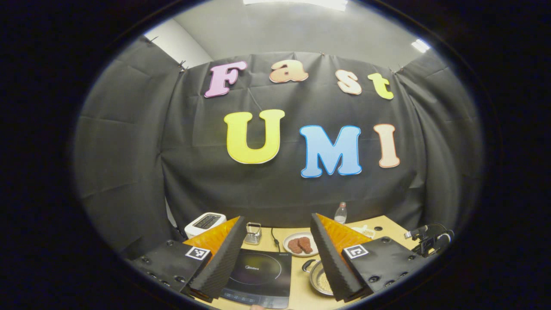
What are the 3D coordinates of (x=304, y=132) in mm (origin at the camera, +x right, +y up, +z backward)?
(155, 145, -726)

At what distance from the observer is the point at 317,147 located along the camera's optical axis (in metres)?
0.721

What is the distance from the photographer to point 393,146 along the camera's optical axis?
0.657 m

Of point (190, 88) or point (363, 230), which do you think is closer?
point (363, 230)

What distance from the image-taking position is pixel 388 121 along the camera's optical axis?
0.676 meters

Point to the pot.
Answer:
(320,282)

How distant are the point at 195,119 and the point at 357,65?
4.333ft

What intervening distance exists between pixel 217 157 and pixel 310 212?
0.656 metres

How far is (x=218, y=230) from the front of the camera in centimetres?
10.5

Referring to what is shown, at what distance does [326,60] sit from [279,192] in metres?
1.117

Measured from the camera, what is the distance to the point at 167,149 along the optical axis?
75.3 centimetres

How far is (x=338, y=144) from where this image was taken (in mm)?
710

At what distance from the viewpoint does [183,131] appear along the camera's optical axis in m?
0.765

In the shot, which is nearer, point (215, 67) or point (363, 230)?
point (363, 230)

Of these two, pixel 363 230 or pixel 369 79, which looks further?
pixel 369 79

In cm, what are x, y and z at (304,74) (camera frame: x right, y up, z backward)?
(19.0, 62.2, -75.1)

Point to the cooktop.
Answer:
[258,275]

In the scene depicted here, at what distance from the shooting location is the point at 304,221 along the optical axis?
2.401ft

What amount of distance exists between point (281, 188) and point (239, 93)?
0.710m
